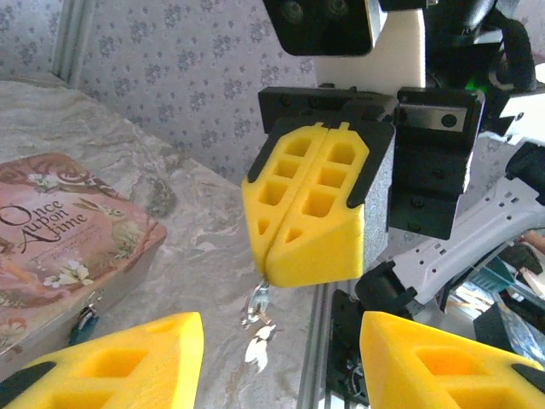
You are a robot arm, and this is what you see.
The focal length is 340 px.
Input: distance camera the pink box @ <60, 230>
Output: 32.8 cm
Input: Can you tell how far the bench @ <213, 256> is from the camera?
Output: 53.5 cm
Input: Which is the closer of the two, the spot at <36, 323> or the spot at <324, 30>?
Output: the spot at <324, 30>
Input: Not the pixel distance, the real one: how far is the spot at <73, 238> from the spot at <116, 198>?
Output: 8.2 cm
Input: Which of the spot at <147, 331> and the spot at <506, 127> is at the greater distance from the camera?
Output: the spot at <506, 127>
